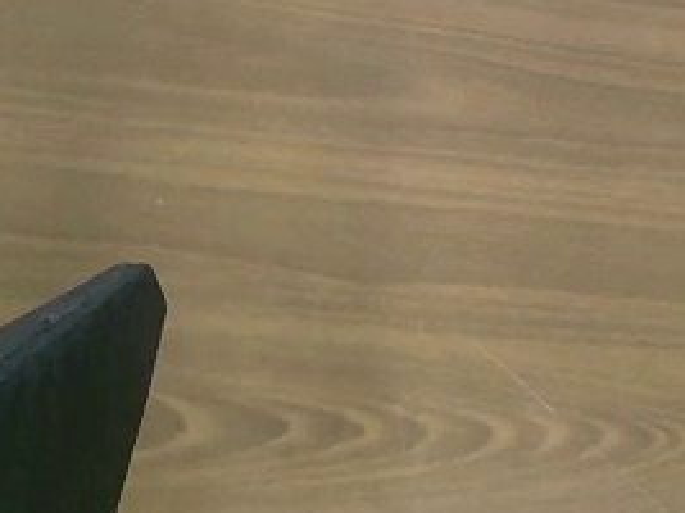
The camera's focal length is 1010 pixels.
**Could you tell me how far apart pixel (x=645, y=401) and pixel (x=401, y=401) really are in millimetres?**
99 millimeters

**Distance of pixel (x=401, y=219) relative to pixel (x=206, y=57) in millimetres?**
101 millimeters

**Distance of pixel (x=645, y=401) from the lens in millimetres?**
395 millimeters

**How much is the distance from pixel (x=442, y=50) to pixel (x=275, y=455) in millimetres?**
180 millimeters

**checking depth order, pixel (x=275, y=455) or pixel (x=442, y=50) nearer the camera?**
pixel (x=275, y=455)

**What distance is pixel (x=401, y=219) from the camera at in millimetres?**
399 millimeters

